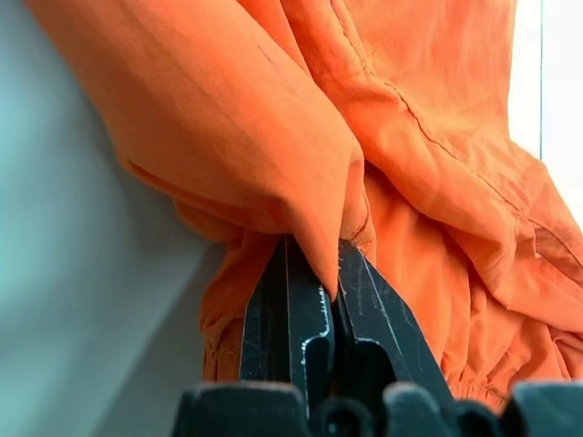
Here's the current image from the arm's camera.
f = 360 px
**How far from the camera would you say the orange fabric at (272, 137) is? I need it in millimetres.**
Around 63 mm

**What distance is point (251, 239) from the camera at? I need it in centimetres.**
Around 8.7 cm

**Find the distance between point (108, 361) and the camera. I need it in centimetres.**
Around 9.7 cm

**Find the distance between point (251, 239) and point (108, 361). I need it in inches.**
Around 2.1 in

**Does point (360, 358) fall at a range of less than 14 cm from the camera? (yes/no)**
Yes

